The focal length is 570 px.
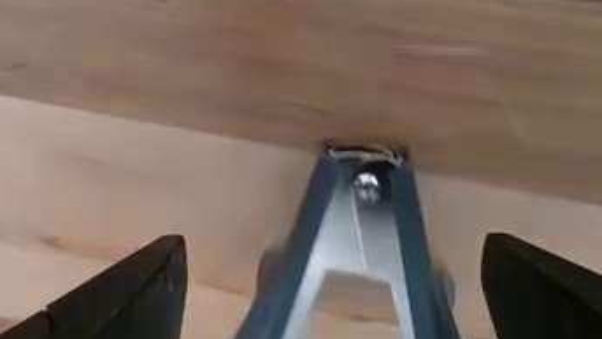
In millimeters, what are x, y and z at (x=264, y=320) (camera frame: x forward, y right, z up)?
(116, -8, -31)

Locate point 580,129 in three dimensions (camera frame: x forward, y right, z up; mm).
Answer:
(103, 50, 7)

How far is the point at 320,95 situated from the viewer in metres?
0.107

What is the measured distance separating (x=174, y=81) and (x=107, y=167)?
3.1 cm

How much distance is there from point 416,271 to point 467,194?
0.064 ft

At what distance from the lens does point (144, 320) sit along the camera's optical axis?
0.270 ft

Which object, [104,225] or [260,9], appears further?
[104,225]

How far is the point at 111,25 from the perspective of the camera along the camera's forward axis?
10.4 centimetres

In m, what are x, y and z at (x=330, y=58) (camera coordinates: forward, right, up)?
(0.102, 0.005, 0.020)

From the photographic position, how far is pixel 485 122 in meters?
0.105

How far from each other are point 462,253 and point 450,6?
59 millimetres

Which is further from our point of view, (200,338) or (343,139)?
(200,338)

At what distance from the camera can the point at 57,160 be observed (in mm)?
130

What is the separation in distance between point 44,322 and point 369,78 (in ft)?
0.214

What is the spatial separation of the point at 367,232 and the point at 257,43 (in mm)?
41

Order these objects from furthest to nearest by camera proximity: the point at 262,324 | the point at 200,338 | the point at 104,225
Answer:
the point at 200,338 > the point at 104,225 > the point at 262,324

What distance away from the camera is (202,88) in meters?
0.110

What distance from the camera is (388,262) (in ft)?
0.366

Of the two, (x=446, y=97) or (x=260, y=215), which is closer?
(x=446, y=97)

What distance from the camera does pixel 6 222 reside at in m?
0.148

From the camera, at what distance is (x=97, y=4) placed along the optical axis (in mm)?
102

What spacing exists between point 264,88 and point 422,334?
2.24 inches

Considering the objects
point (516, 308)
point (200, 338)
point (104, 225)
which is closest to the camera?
point (516, 308)
